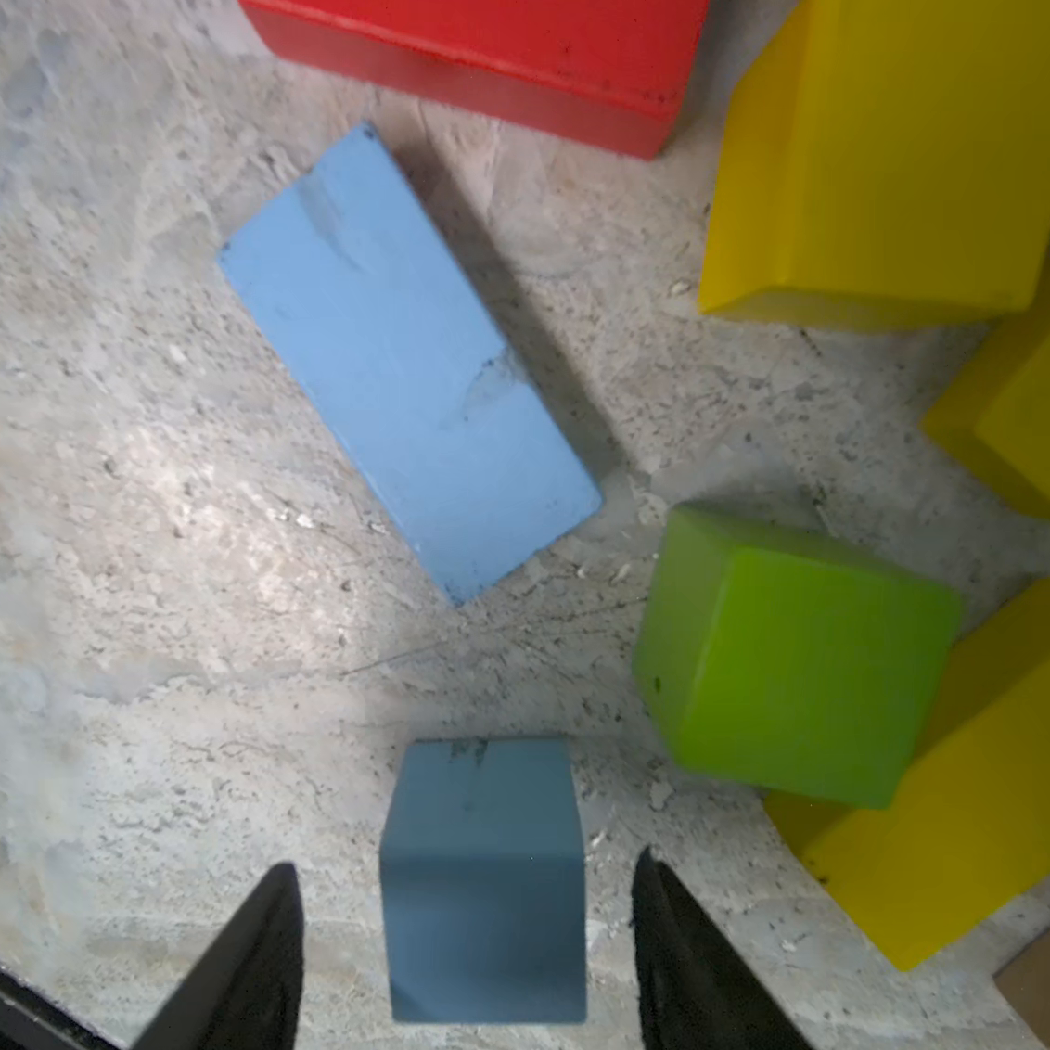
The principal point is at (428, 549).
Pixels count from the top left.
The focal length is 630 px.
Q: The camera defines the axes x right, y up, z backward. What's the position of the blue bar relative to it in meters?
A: (-0.007, 0.024, -0.091)
